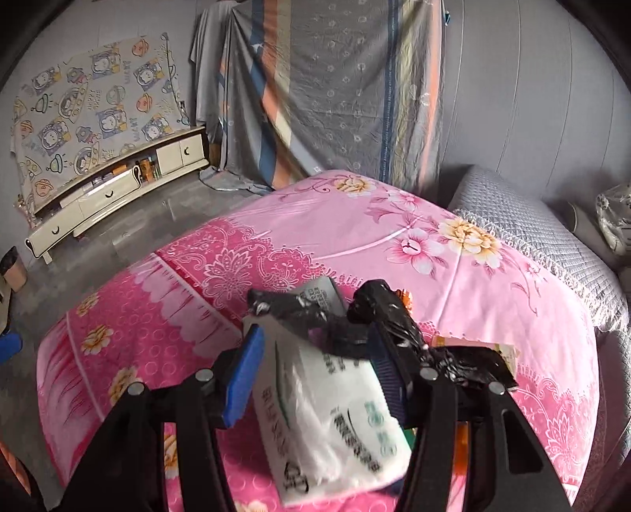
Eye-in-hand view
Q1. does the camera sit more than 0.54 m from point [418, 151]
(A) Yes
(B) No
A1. A

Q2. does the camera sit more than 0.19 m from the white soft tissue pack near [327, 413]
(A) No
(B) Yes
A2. A

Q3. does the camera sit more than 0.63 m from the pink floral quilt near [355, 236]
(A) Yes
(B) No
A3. B

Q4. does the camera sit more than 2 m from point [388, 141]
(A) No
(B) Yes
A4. A

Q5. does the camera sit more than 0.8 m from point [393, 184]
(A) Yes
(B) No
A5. A

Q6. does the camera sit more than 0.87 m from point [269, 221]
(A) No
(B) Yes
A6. A

